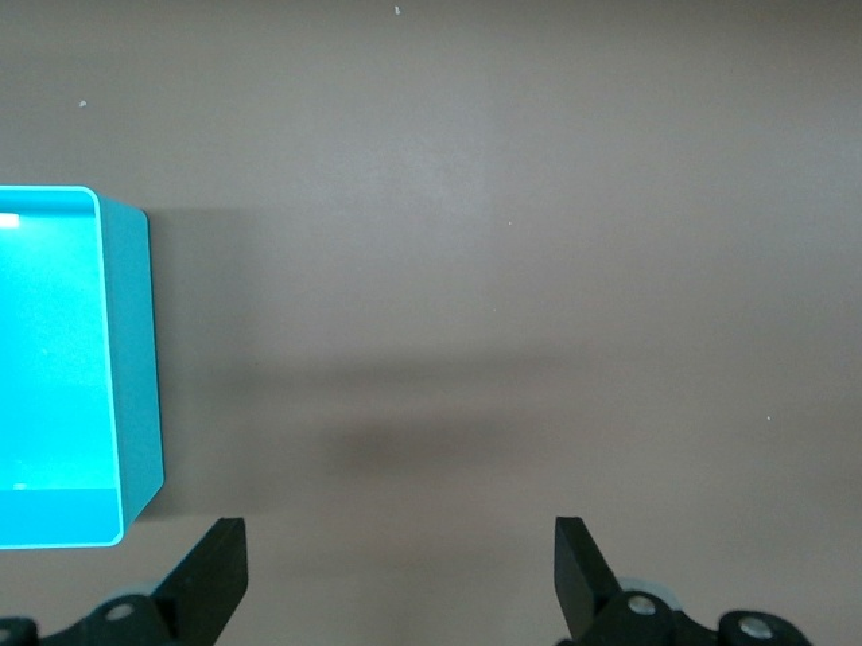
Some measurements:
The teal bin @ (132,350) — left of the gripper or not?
Yes
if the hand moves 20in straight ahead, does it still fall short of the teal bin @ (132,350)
No
